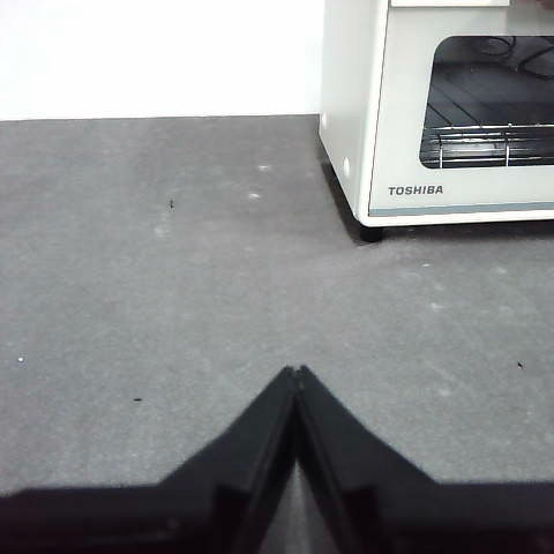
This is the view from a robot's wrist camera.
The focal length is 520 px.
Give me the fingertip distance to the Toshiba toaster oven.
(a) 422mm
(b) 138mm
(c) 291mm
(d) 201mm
(c) 291mm
